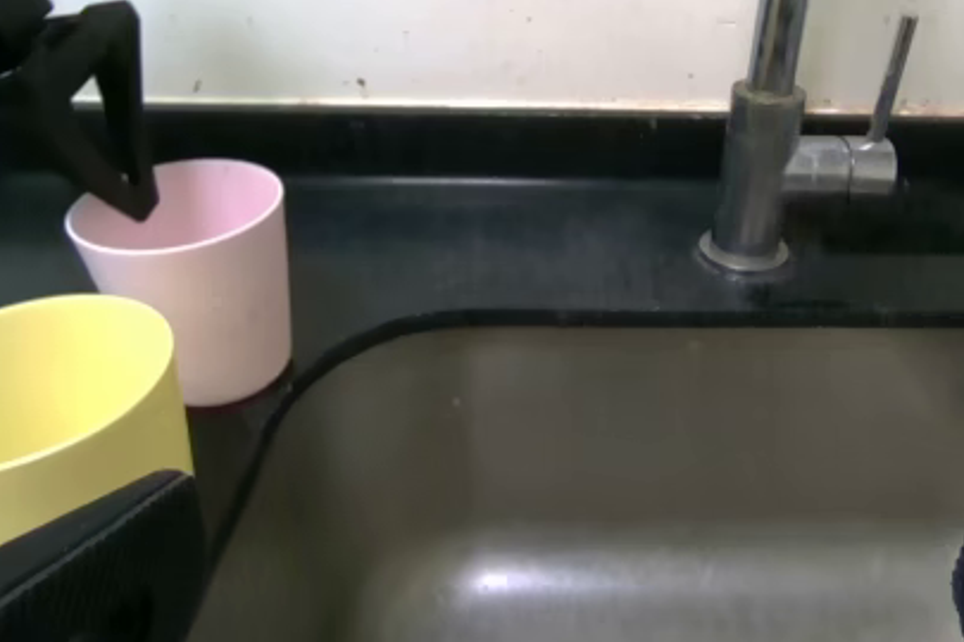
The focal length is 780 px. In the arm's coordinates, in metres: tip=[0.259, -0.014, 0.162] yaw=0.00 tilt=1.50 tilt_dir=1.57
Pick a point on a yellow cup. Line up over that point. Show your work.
Yellow cup: pixel (20, 417)
Where the gripper would land: below the picture
Error right in the picture ≈ -0.176 m
Error up in the picture ≈ 0.105 m
Picture right, in the arm's axes = (cos(yaw), sin(yaw)) = (cos(0.00), sin(0.00)) = (1.000, 0.000)
Picture up, in the arm's axes = (-sin(yaw), cos(yaw)) = (0.000, 1.000)
Move = error right * picture right + error up * picture up = -0.176 * (1.000, 0.000) + 0.105 * (0.000, 1.000) = (-0.176, 0.105) m
New position = tip + move = (0.259, -0.014) + (-0.176, 0.105) = (0.083, 0.091) m
Length of the move = sqrt((-0.176)^2 + 0.105^2) = 0.205 m
Lined up to begin with (within 0.02 m)? 0.205 >= 0.02, so no
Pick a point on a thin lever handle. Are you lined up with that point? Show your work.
Thin lever handle: pixel (908, 27)
Where the gripper would land: below the picture
Error right in the picture ≈ 0.155 m
Error up in the picture ≈ 0.319 m
Picture right, in the arm's axes = (cos(yaw), sin(yaw)) = (cos(0.00), sin(0.00)) = (1.000, 0.000)
Picture up, in the arm's axes = (-sin(yaw), cos(yaw)) = (0.000, 1.000)
Move = error right * picture right + error up * picture up = 0.155 * (1.000, 0.000) + 0.319 * (0.000, 1.000) = (0.155, 0.319) m
New position = tip + move = (0.259, -0.014) + (0.155, 0.319) = (0.414, 0.305) m
Length of the move = sqrt(0.155^2 + 0.319^2) = 0.355 m
Lined up (within 0.02 m)? 0.355 >= 0.02, so no
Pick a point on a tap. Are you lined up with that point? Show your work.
Tap: pixel (777, 160)
Where the gripper would land: below the picture
Error right in the picture ≈ 0.095 m
Error up in the picture ≈ 0.299 m
Picture right, in the arm's axes = (cos(yaw), sin(yaw)) = (cos(0.00), sin(0.00)) = (1.000, 0.000)
Picture up, in the arm's axes = (-sin(yaw), cos(yaw)) = (0.000, 1.000)
Move = error right * picture right + error up * picture up = 0.095 * (1.000, 0.000) + 0.299 * (0.000, 1.000) = (0.095, 0.299) m
New position = tip + move = (0.259, -0.014) + (0.095, 0.299) = (0.354, 0.285) m
Length of the move = sqrt(0.095^2 + 0.299^2) = 0.314 m
Lined up (within 0.02 m)? 0.314 >= 0.02, so no
